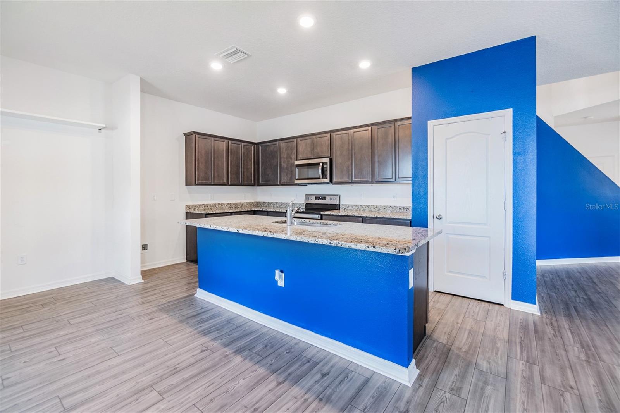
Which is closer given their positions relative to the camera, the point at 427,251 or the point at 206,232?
the point at 427,251

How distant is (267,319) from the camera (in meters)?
2.54

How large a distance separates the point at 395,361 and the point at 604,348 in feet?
5.80

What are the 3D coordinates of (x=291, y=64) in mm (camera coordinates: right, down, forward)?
(-222, -1748, 3346)

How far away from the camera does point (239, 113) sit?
5617 millimetres

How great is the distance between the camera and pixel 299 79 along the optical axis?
3.82 meters

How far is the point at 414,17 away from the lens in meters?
2.43

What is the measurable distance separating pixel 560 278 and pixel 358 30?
434cm

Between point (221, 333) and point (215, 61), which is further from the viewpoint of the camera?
point (215, 61)

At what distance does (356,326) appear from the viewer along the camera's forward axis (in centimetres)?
199

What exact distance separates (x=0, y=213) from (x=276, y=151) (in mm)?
3973

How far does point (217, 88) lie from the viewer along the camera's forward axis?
4.15 meters

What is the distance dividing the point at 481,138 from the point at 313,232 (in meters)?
2.31

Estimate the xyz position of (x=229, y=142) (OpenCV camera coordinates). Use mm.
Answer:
(-1565, -1247, 5316)

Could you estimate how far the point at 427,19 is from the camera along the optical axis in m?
2.46

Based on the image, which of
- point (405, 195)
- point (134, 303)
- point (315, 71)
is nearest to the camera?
point (134, 303)

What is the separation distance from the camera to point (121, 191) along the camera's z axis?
3809 mm

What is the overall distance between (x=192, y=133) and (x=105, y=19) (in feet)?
7.75

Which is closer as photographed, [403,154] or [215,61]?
[215,61]

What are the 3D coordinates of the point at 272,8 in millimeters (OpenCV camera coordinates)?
(-322, -1689, 2316)

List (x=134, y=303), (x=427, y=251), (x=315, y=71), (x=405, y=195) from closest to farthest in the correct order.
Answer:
(x=427, y=251), (x=134, y=303), (x=315, y=71), (x=405, y=195)

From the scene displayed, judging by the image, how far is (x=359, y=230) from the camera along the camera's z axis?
2230 mm

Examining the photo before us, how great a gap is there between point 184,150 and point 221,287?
10.0ft
